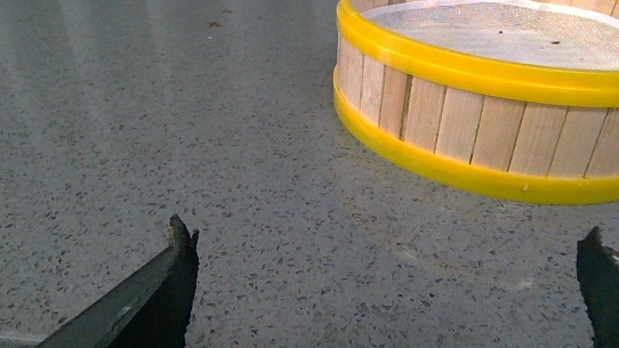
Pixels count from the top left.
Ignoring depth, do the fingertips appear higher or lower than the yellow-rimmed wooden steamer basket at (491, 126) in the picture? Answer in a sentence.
The fingertips are lower in the picture.
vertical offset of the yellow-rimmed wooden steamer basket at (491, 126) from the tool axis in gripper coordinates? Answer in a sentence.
The up/down offset of the yellow-rimmed wooden steamer basket at (491, 126) from the tool axis, in the tool frame, is 2.1 cm down.
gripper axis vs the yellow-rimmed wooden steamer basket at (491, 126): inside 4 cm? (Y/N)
N
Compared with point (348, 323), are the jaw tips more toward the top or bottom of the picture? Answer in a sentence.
The jaw tips are closer to the top edge than point (348, 323).
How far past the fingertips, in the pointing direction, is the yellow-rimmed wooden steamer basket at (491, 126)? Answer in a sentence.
Counting only the direction the gripper points, the yellow-rimmed wooden steamer basket at (491, 126) is ahead of the jaw tips by 10.8 cm.
